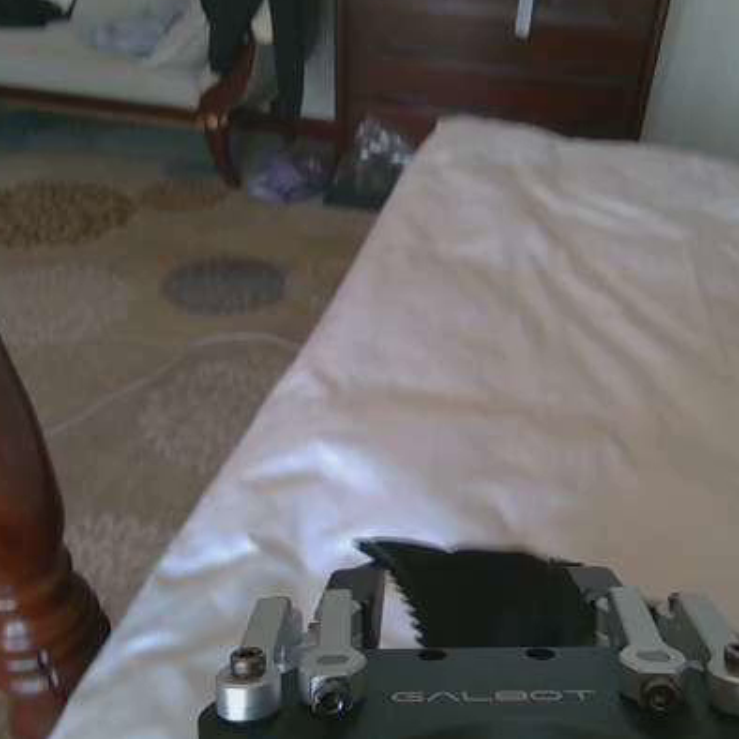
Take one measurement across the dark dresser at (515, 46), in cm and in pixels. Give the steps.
True size ~ 114.1 cm
Edge pixels: (340, 46), (659, 46)
Apparent size = 659 - 340 = 319 px
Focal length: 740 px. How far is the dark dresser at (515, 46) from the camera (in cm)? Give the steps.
Depth = focal length * true size / apparent size = 740 * 114.1 / 319 = 264.7 cm
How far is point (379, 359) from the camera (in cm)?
72.1
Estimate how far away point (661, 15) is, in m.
2.496
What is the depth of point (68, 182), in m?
2.702
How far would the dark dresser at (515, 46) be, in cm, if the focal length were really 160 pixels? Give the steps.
Depth = focal length * true size / apparent size = 160 * 114.1 / 319 = 57.2 cm
